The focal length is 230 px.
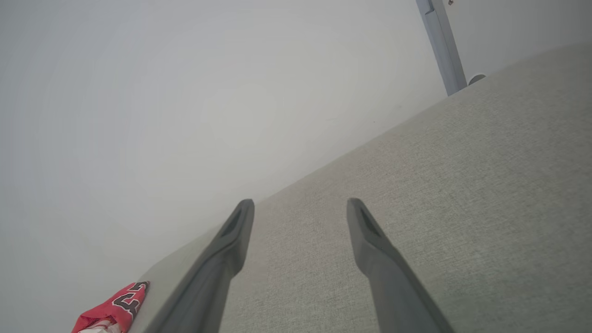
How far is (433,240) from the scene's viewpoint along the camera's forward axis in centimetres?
20.4

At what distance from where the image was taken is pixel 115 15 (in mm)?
434

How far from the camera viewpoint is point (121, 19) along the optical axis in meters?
0.439

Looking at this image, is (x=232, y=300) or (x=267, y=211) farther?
(x=267, y=211)

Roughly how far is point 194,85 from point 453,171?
20.50 inches

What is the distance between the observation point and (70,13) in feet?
1.410

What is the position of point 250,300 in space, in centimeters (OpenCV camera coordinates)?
(-5.4, 16.7, 28.0)

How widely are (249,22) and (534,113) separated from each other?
18.72 inches

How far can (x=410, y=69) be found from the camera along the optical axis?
1.621ft

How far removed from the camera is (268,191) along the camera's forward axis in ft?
2.171

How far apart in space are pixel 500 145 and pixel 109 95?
2.384 feet

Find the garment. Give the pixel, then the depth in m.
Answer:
[113, 309], 0.433 m

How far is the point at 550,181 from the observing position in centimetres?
17.8

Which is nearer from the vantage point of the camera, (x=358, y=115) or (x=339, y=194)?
(x=339, y=194)

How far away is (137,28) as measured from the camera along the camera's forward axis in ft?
1.472

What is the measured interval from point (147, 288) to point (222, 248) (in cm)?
60.3

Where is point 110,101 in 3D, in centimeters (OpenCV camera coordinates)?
(-44.0, -15.6, 53.1)

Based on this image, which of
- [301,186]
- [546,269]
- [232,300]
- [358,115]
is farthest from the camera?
[358,115]
